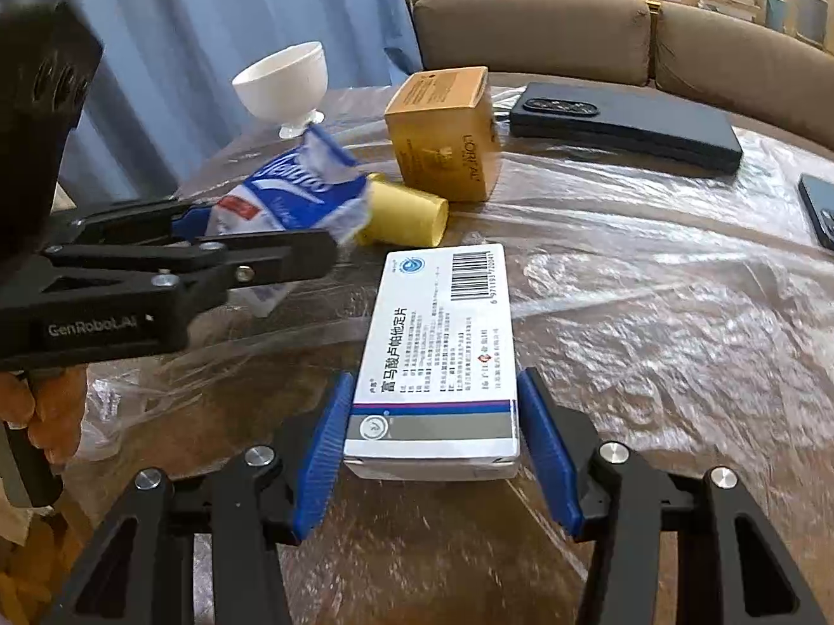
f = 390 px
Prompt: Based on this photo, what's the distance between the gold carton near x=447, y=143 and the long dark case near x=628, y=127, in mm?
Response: 119 mm

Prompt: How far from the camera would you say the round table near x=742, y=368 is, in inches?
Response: 4.8 in

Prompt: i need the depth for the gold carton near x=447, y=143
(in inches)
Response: 7.4 in

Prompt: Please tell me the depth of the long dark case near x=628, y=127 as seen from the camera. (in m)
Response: 0.209 m

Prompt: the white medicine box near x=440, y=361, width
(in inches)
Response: 1.9 in

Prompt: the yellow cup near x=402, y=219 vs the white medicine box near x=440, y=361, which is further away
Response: the yellow cup

